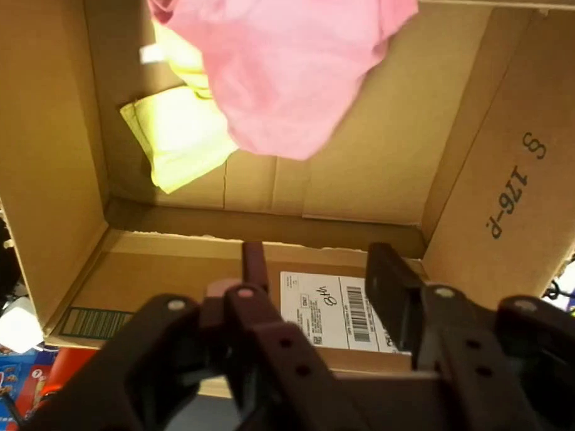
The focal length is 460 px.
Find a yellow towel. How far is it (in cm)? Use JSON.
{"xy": [174, 119], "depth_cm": 59.6}
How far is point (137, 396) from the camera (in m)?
0.09
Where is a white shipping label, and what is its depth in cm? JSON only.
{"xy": [324, 303], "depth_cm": 53.1}
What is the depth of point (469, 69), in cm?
53.2
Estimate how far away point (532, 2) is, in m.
0.26
